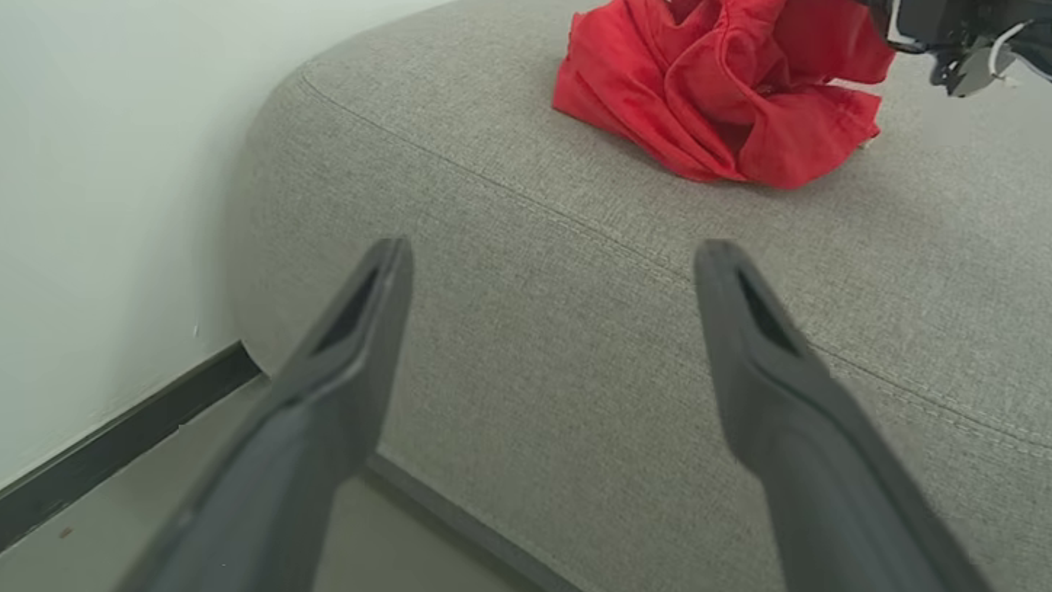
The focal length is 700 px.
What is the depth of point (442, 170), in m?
0.39
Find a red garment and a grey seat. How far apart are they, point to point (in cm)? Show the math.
Red garment: at (696, 74), depth ≈ 36.1 cm
Grey seat: at (935, 256), depth ≈ 36.9 cm
Gap across the image ≈ 16.0 cm
Depth gap = 36.9 - 36.1 = 0.8 cm
Distance = √(gap across the image² + depth gap²) = √(16.0² + 0.8²) = 16.0 cm
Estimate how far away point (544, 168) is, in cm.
38.1
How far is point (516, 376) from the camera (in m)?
0.39
